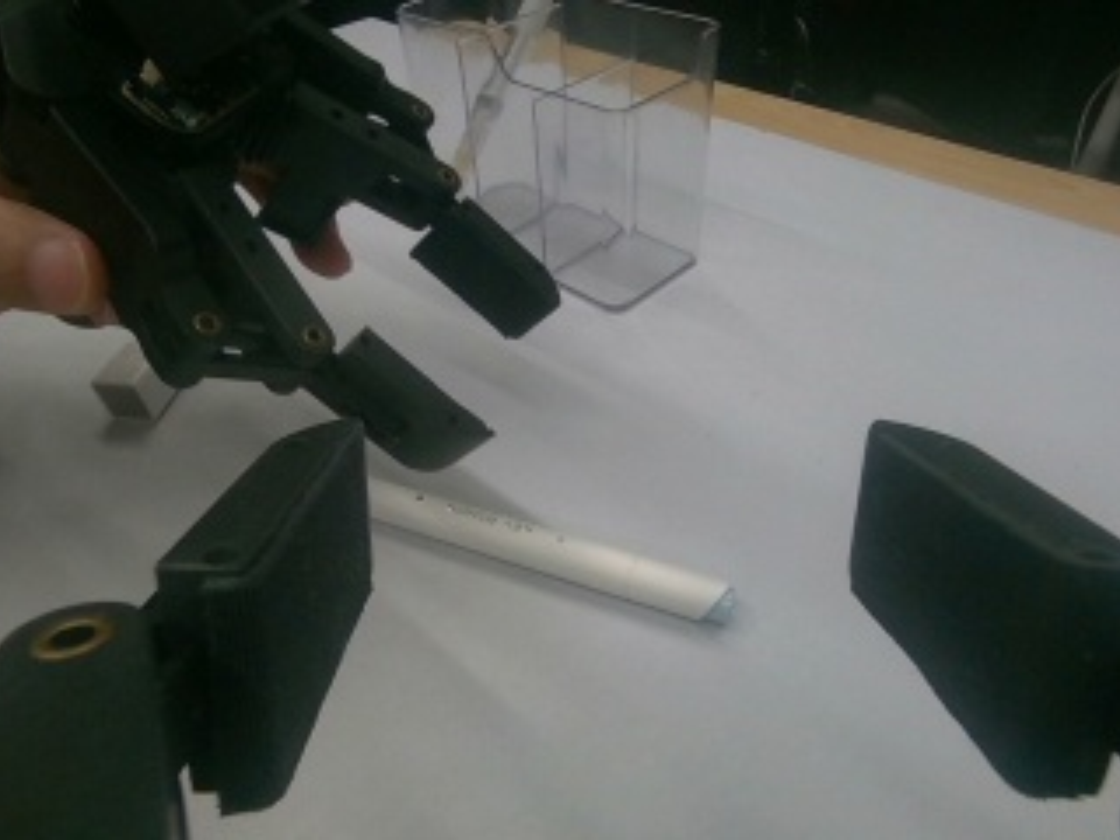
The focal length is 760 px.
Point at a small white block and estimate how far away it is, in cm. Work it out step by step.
Location: (131, 379)
Endpoints: (109, 363), (161, 415)
Size in pixels = √((161 − 109)² + (415 − 363)²) = 74 px
Real size ≈ 2.6 cm
Distance = focal length × real size / size in pixels = 760 × 2.6 / 74 = 26.7 cm
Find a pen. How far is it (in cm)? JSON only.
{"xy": [558, 558], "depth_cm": 22.1}
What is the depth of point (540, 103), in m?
0.29
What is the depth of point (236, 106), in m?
0.18
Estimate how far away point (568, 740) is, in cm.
19.0
